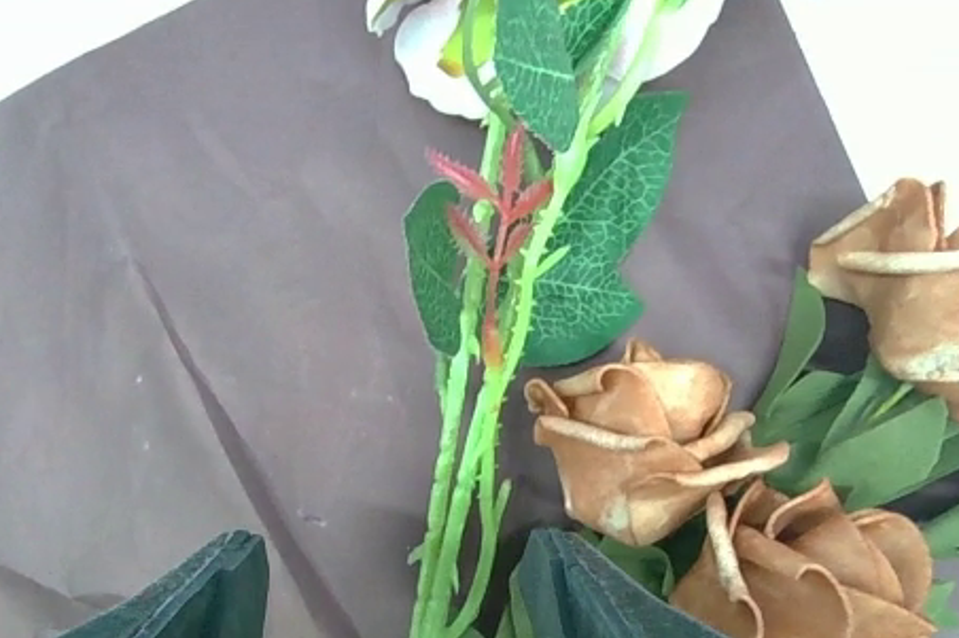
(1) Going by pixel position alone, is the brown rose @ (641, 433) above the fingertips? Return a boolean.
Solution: True.
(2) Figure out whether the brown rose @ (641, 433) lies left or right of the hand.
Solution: Looks like right.
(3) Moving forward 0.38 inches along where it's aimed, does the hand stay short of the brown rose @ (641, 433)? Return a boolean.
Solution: true
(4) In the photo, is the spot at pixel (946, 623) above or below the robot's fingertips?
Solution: The spot at pixel (946, 623) appears below the robot's fingertips in the photo.
